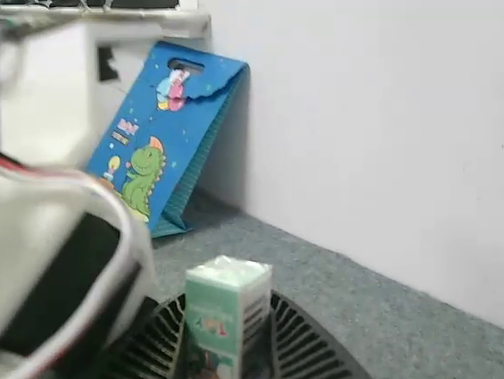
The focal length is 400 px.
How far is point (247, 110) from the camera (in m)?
0.552
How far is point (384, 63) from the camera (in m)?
0.405
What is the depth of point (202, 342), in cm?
10.4
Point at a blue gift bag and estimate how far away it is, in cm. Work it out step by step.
Pixel: (165, 133)
Edge pixels: (133, 207), (194, 50)
Size in the image = √((194 − 133)² + (207 − 50)²) = 168 px
True size ≈ 24.0 cm
Distance = focal length × true size / size in the image = 400 × 24.0 / 168 = 57.1 cm
